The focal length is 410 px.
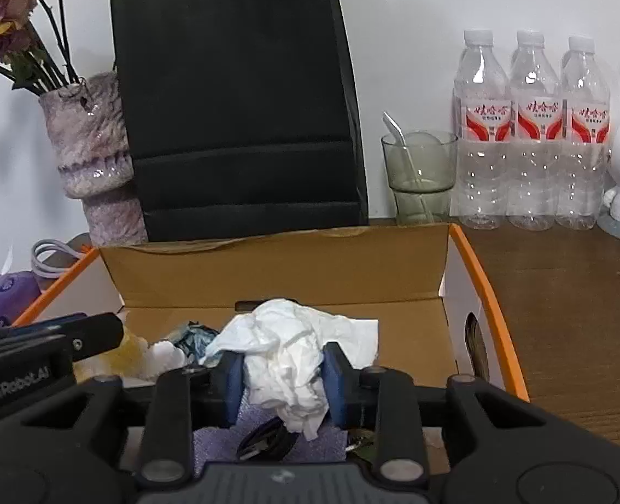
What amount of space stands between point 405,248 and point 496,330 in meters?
0.13

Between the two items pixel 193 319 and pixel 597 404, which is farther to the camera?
pixel 193 319

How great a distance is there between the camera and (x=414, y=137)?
1.507ft

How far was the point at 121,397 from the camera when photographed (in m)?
0.08

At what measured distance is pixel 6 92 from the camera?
0.55 meters

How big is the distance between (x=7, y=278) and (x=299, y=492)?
39.9cm

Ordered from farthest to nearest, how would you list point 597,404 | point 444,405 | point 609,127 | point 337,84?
point 609,127
point 337,84
point 597,404
point 444,405

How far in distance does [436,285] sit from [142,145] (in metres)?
0.34

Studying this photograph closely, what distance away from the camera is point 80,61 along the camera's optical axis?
0.50m

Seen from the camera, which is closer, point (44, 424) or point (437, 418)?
point (44, 424)

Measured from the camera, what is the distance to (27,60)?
14.44 inches

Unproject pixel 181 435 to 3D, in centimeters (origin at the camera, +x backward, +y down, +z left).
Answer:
(-6.5, 3.3, 2.3)

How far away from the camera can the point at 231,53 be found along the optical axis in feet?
1.18

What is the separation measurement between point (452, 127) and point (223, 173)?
10.79 inches

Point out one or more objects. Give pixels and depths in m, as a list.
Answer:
- crumpled white tissue (291, 359): 0.136 m
- counter (611, 299): 0.296 m
- purple cloth (223, 446): 0.186 m

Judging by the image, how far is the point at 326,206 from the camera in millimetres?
405

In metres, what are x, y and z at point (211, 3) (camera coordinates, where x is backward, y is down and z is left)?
(-0.344, -0.250, 0.095)

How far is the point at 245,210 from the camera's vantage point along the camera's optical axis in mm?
429
